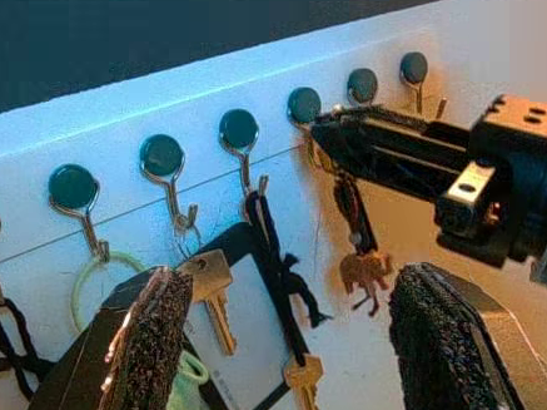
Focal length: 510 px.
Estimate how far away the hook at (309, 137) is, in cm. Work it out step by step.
Actual size ≈ 4.3 cm
Endpoints: (300, 88), (316, 167)
Size in pixels = sqrt((316 - 300)^2 + (167 - 88)^2) = 81 px
Distance = focal length * actual size / size in pixels = 510 * 4.3 / 81 = 27.1 cm
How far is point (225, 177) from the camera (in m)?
0.259
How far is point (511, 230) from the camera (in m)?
0.192
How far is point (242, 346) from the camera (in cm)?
27.0
